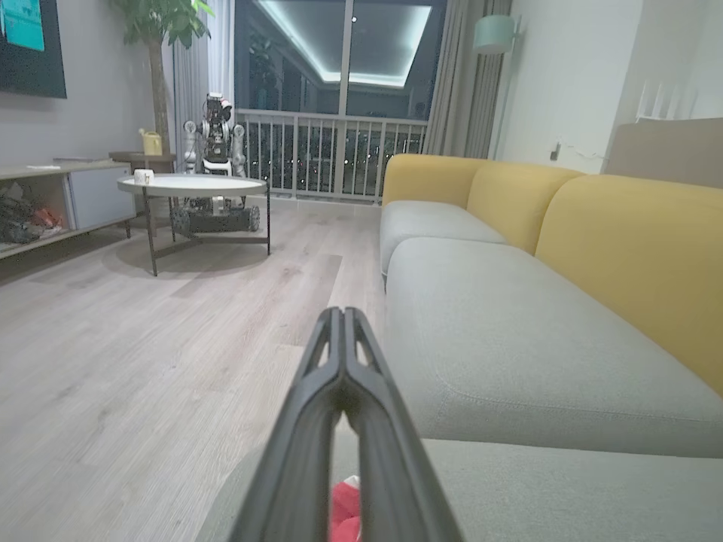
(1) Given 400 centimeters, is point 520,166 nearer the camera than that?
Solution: yes
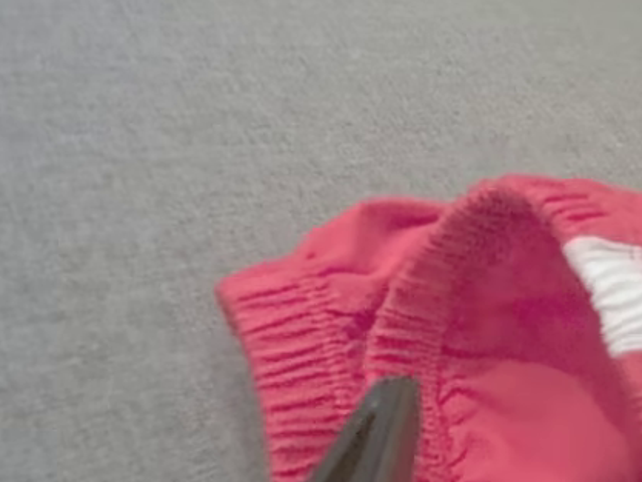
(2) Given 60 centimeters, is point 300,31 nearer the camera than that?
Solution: yes
